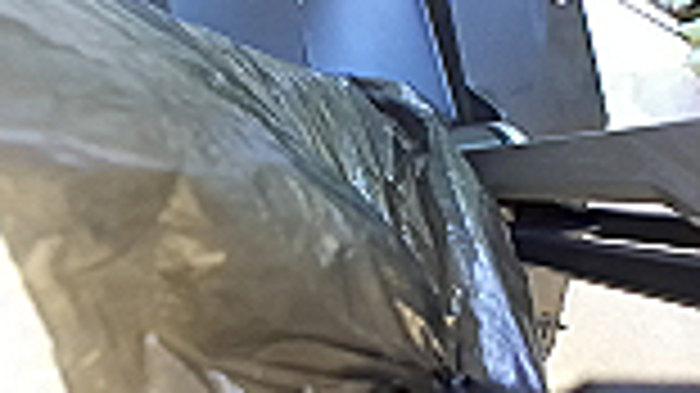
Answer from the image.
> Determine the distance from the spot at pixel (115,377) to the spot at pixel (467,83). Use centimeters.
About 48.1 cm, straight-line.
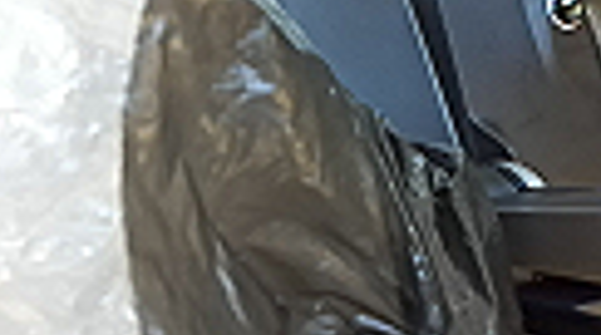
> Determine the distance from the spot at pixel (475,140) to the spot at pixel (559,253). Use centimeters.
About 30.9 cm, straight-line.
